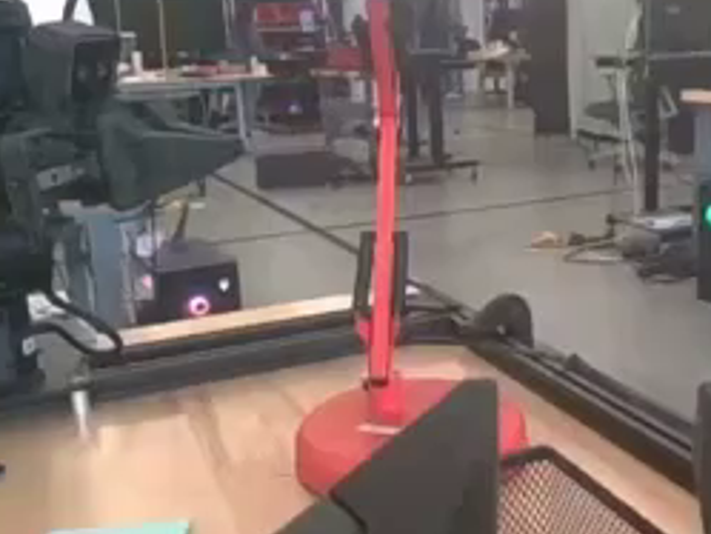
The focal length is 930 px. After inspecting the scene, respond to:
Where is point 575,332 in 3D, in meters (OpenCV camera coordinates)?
(0.796, 0.236, 3.275)

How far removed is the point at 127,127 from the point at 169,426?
0.716 feet

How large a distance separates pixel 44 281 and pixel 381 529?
696 mm

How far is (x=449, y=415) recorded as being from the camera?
96mm

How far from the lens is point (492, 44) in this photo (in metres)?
4.997

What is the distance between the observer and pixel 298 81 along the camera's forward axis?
199.99 inches

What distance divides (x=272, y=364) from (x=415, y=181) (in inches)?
166.06

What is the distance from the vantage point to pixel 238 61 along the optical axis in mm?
4960

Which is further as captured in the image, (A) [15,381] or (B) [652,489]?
(A) [15,381]

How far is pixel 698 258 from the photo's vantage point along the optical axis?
11.814 feet

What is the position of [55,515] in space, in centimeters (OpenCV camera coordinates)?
(-17.2, 14.6, 57.6)

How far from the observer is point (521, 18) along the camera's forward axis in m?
4.908

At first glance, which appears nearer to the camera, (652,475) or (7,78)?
(652,475)

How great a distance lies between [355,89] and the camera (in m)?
5.145

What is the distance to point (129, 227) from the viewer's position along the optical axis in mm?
2054

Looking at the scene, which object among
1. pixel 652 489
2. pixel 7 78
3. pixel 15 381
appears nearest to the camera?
pixel 652 489

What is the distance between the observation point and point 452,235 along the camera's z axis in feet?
15.257

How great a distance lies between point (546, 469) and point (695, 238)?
3512 mm

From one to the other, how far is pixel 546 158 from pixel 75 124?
15.257 feet

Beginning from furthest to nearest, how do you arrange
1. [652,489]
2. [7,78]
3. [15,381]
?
[15,381] → [7,78] → [652,489]

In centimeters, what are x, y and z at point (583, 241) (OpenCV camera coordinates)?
(113.2, -12.9, 448.2)

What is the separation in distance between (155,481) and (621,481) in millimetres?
289
